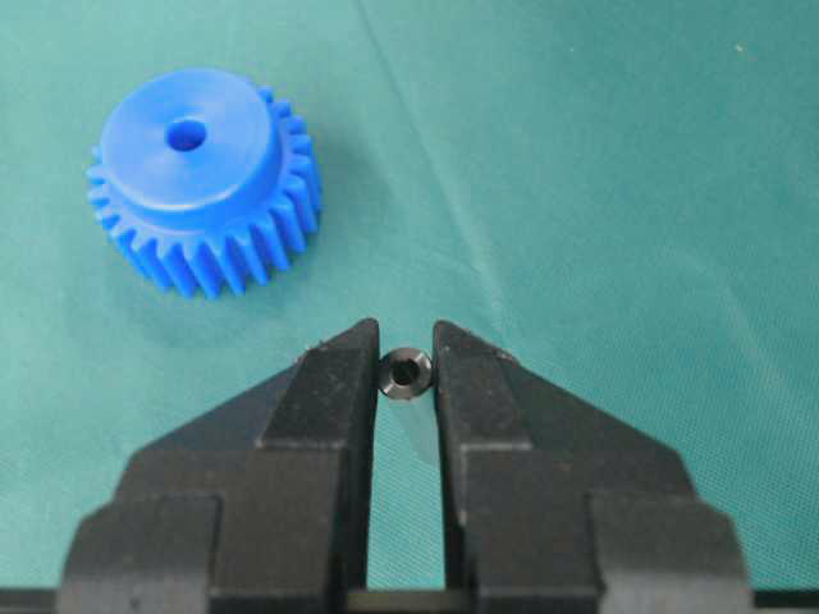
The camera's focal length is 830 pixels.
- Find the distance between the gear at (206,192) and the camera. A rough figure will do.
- 27 cm.
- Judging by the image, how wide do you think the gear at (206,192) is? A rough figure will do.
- 8 cm.
